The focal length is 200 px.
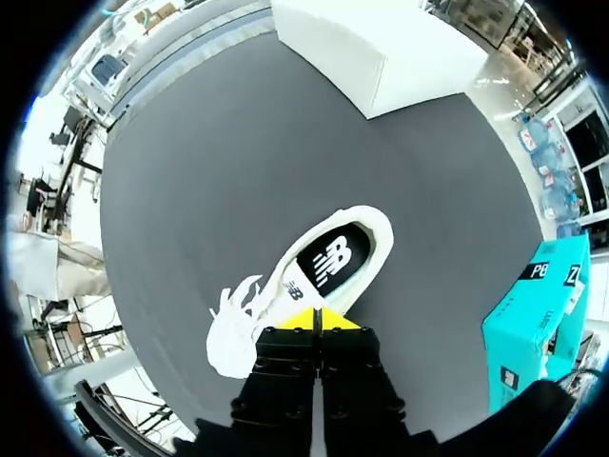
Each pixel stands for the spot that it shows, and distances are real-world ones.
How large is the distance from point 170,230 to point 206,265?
0.101 meters

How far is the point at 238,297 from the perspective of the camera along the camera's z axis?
0.250 metres

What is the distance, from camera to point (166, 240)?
0.273 m

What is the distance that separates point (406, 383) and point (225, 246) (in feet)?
1.179

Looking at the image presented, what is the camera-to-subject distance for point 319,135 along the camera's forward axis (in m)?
0.283

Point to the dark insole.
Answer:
(333,257)

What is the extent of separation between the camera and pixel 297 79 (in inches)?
11.90

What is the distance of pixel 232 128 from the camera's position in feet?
0.965

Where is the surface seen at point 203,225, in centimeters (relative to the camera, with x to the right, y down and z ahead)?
(-18.0, -1.4, 27.3)

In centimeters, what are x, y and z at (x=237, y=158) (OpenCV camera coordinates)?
(-13.0, -12.1, 28.5)

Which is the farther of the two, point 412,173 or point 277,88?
point 277,88

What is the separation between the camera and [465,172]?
0.269 metres

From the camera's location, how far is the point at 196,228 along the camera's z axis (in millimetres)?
273

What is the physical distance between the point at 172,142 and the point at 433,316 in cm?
57.3

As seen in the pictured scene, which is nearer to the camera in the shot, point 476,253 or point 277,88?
point 476,253

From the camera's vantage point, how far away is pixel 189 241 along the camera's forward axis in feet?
0.889

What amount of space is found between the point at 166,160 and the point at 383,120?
0.417 metres
